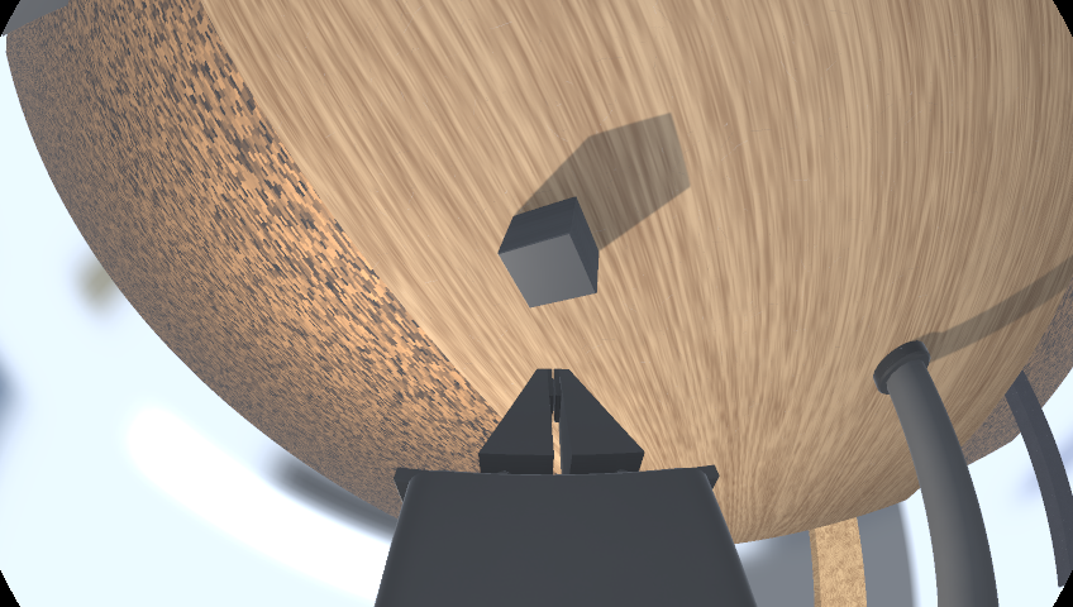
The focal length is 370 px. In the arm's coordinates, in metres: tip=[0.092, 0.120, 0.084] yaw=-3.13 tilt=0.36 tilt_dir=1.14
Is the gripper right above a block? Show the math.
Block: at (551, 253)
Going straight down, the gripper lands at: (572, 249)
Offset right in the image ≈ -0.014 m
Offset up in the image ≈ -0.006 m
Image right, in the arm's axes = (cos(yaw), sin(yaw)) = (cos(-3.13), sin(-3.13)) = (-1.000, -0.012)
Image up, in the arm's axes = (-sin(yaw), cos(yaw)) = (0.012, -1.000)
Move = offset right × image right + offset up × image up = -0.014 × (-1.000, -0.012) + (-0.006) × (0.012, -1.000) = (0.014, 0.006) m
Target = tip + move = (0.092, 0.120) + (0.014, 0.006) = (0.106, 0.126) m
Length of the move = √(0.014² + 0.006²) = 0.015 m
Lined up (within 0.02 m)? 0.015 < 0.02, so yes
